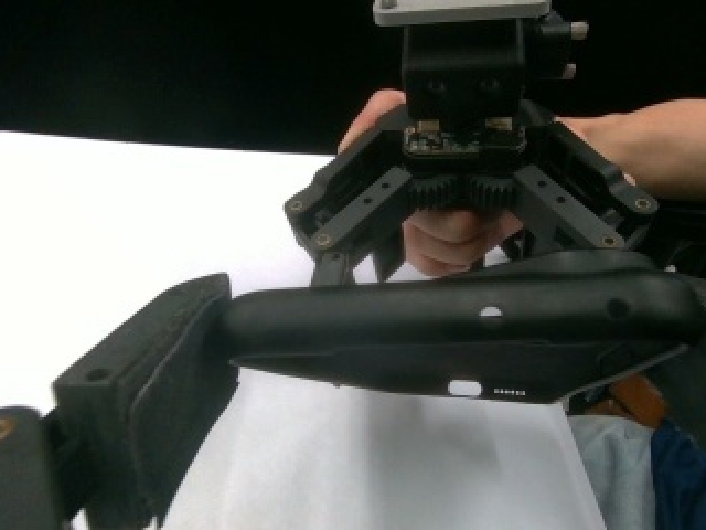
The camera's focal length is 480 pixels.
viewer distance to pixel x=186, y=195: 43 centimeters.
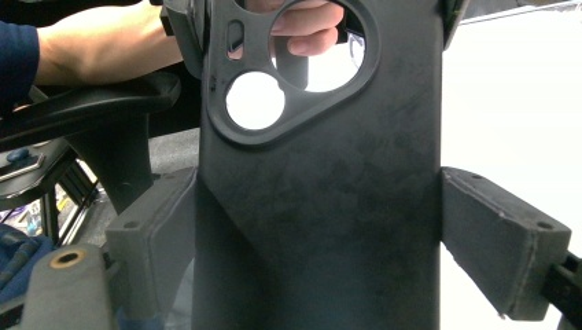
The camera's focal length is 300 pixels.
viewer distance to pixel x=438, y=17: 9 centimeters.
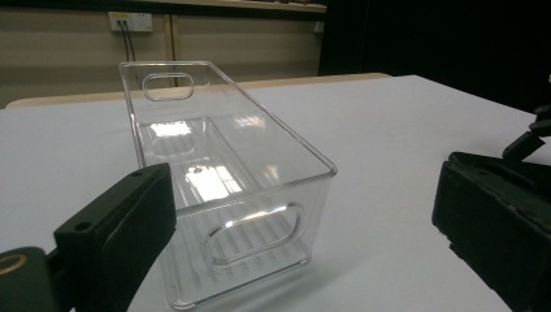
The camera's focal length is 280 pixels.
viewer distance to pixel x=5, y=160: 27 centimeters.
